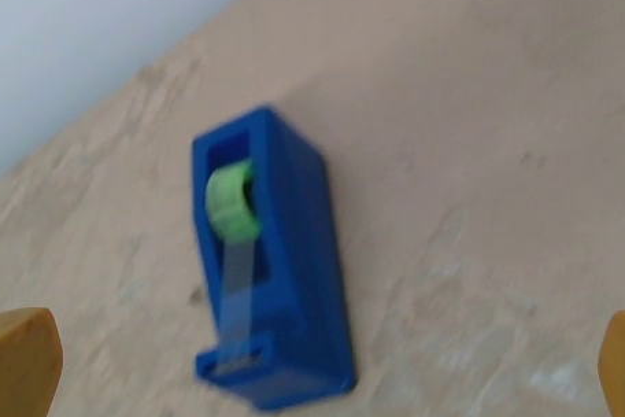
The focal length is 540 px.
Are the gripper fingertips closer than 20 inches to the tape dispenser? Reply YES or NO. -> YES
